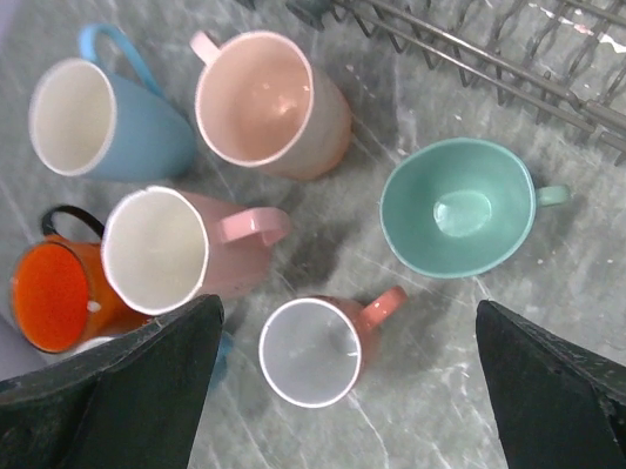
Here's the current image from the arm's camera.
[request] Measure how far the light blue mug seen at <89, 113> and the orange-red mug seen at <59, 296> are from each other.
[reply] 0.156 m
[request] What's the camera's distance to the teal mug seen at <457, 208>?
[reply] 0.342 m
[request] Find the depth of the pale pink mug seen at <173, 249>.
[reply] 0.355 m
